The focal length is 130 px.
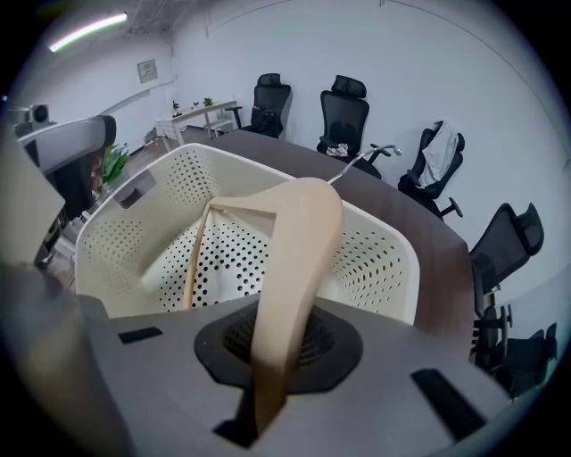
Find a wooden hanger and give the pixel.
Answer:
(299, 233)

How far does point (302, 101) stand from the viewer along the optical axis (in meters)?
1.284

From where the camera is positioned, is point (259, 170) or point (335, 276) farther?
point (335, 276)

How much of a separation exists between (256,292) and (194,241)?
0.520 ft

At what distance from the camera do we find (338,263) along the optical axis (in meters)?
0.181

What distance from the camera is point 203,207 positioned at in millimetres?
279

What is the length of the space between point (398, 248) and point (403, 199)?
0.417 m

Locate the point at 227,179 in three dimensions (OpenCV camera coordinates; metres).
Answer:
(-0.092, -0.076, 0.201)

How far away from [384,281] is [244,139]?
2.251ft

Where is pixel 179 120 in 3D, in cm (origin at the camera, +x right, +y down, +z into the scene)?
(-124.9, -126.6, 109.7)

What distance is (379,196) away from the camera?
36.1cm

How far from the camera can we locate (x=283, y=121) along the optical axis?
5.283 feet

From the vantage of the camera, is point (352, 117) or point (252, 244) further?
point (352, 117)

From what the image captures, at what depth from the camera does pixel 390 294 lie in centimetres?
9.2

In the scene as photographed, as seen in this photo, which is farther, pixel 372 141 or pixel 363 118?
pixel 372 141

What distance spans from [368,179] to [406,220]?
0.184 meters

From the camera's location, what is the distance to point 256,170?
0.505ft

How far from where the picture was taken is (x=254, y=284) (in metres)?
0.201
